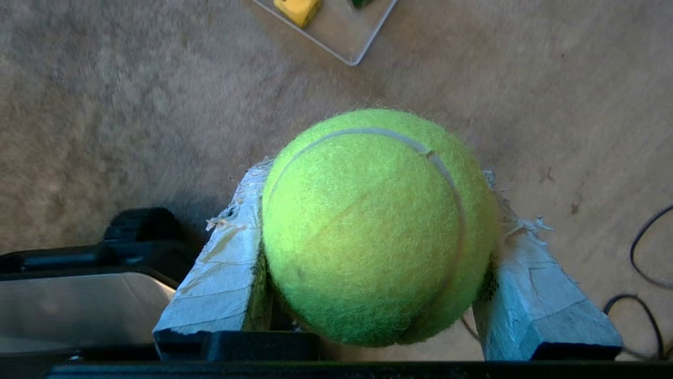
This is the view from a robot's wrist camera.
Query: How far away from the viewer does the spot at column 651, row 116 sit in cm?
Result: 54.9 cm
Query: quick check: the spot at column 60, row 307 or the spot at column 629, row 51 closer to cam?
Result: the spot at column 60, row 307
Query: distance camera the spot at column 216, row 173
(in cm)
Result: 58.3 cm
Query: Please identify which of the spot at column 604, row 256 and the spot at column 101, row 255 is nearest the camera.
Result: the spot at column 101, row 255
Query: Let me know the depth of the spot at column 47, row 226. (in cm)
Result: 61.7 cm
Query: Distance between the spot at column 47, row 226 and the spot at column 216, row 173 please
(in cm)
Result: 34.0 cm
